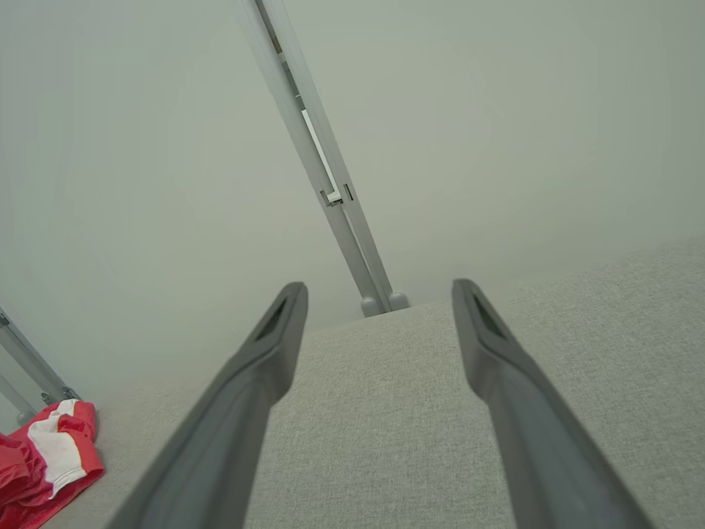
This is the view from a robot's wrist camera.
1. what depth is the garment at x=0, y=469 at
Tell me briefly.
The camera is separated from the garment at x=0, y=469 by 37.4 centimeters.
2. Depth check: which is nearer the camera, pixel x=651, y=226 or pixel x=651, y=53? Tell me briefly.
Measured from the camera, the closer of pixel x=651, y=226 and pixel x=651, y=53 is pixel x=651, y=53.
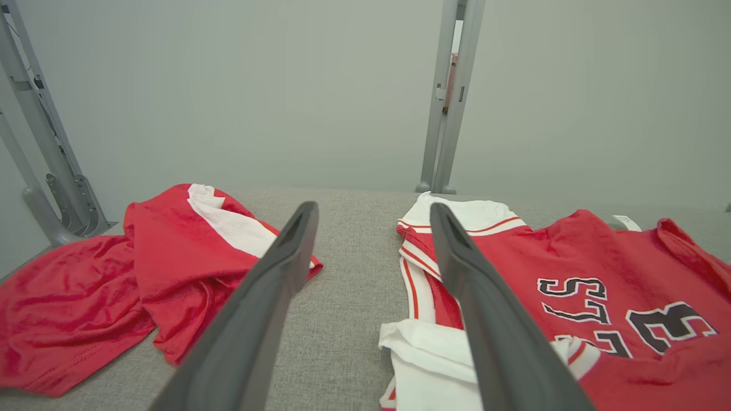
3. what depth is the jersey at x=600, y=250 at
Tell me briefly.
The camera is separated from the jersey at x=600, y=250 by 29.2 centimeters.
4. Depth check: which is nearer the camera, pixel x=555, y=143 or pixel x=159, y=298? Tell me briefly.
Measured from the camera, the closer of pixel x=555, y=143 and pixel x=159, y=298 is pixel x=159, y=298.
